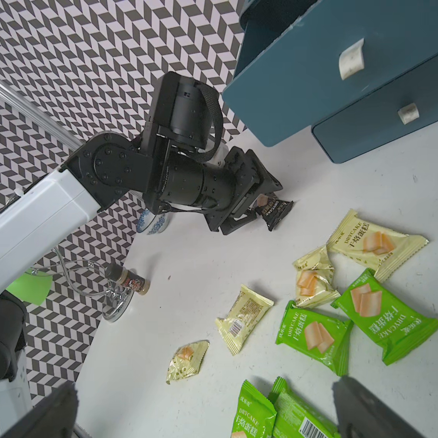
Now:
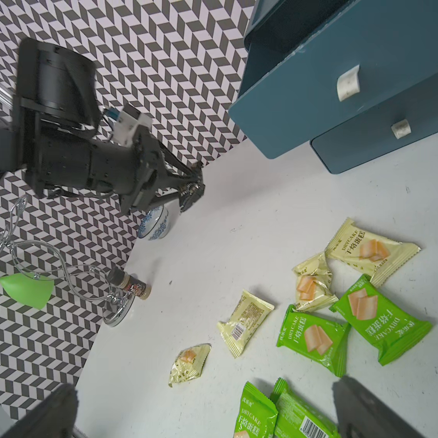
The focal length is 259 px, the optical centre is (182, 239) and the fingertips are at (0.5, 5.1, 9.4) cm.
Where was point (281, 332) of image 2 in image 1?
[281, 329]
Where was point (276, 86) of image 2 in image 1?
[273, 64]
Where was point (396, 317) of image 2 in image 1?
[402, 314]
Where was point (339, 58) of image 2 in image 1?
[341, 31]
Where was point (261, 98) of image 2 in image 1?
[258, 77]
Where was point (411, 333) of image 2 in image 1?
[418, 331]
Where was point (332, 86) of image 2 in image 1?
[333, 62]
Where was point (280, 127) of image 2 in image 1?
[278, 110]
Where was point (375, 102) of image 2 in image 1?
[381, 81]
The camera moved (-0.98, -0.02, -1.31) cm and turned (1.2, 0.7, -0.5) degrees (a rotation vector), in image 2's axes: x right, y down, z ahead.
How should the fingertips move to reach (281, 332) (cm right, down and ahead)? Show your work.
Same point in image 1: (281, 329)
Lens distortion: small
Without the rotation = (281, 329) rotated by (-1.2, -0.7, 0.5) degrees = (277, 336)
Disparity in x = 277 - 281 = -4 px, too small to triangulate
Depth ~ 30.6 cm
Right of the camera ~ 11.6 cm
Down from the camera ~ 10.2 cm
Offset = (right, down, depth) - fingertips = (11.6, 10.2, 30.6) - (0.5, 5.1, 9.4) = (11.1, 5.1, 21.2) cm
Is that point where the fingertips would close? no
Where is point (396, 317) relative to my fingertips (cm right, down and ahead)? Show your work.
Same point in image 1: (402, 314)
Lens distortion: small
Without the rotation = (402, 314) rotated by (-1.2, -0.7, 0.5) degrees = (397, 321)
Disparity in y = 321 - 317 = 4 px, too small to triangulate
Depth ~ 23.4 cm
Right of the camera ~ 19.3 cm
Down from the camera ~ 6.5 cm
Offset = (right, down, depth) - fingertips = (19.3, 6.5, 23.4) - (0.5, 5.1, 9.4) = (18.8, 1.4, 14.0) cm
Is that point where the fingertips would close? no
